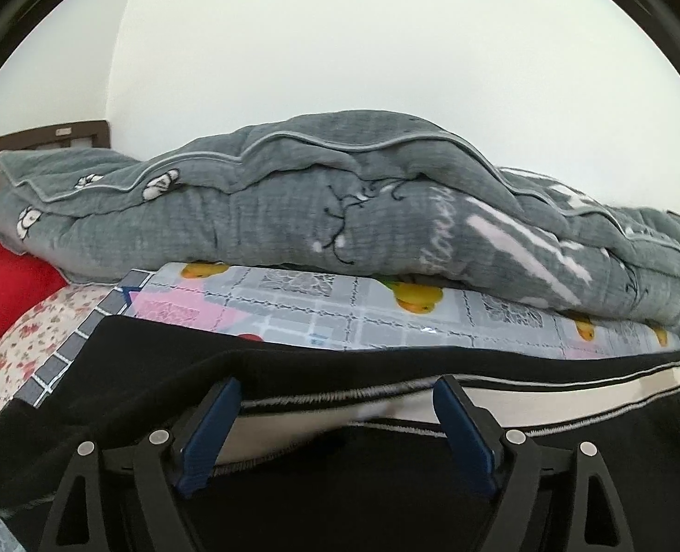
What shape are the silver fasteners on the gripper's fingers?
Round

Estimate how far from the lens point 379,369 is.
14.1 centimeters.

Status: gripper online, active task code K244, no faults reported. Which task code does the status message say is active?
K244

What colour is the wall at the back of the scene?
The wall is white.

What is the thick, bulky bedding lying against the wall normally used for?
Keeping warm in bed

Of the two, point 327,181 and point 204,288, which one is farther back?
Point 327,181.

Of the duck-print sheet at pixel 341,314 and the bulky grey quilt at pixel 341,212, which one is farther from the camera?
The bulky grey quilt.

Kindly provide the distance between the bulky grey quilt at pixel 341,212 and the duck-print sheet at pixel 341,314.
11.6 centimeters.

